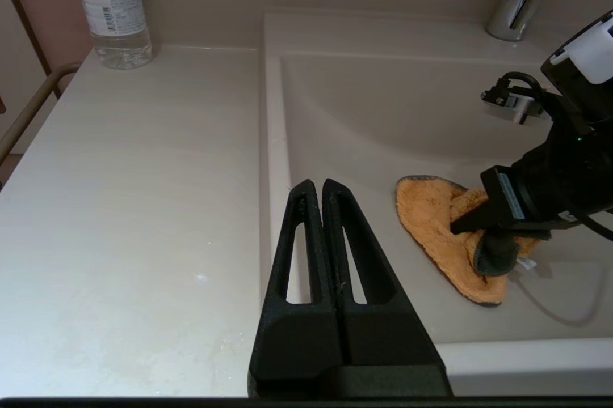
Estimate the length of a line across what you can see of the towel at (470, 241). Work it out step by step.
Physical size ≈ 13.6 cm
Endpoints: (396, 194), (512, 268)
Apparent size = sqrt((512 - 396)^2 + (268 - 194)^2) = 138 px
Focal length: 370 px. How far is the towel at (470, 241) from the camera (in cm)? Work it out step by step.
Depth = focal length * physical size / apparent size = 370 * 13.6 / 138 = 36.5 cm
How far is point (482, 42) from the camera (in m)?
0.451
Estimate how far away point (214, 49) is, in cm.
52.5
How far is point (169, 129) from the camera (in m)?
0.397
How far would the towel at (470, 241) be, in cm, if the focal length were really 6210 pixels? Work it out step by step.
Depth = focal length * physical size / apparent size = 6210 * 13.6 / 138 = 612.0 cm
